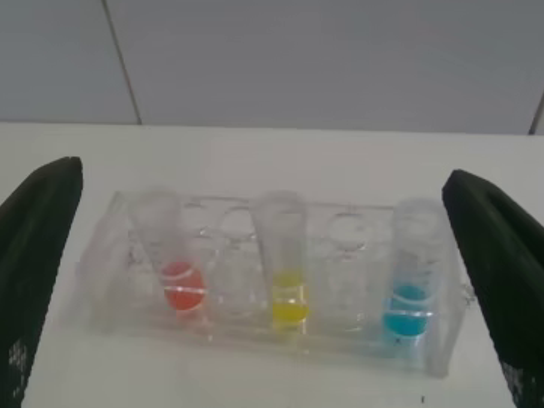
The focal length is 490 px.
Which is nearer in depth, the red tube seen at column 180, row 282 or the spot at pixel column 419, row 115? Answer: The red tube seen at column 180, row 282, it seems.
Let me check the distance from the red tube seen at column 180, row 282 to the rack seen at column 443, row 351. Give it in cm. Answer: Roughly 18.4 centimeters.
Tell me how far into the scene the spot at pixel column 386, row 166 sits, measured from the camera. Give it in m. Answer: 0.475 meters, roughly.
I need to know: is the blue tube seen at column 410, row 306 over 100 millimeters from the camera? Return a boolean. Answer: True
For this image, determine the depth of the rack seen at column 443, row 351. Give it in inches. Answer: 13.4 inches.
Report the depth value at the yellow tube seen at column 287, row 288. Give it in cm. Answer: 31.7 centimeters.
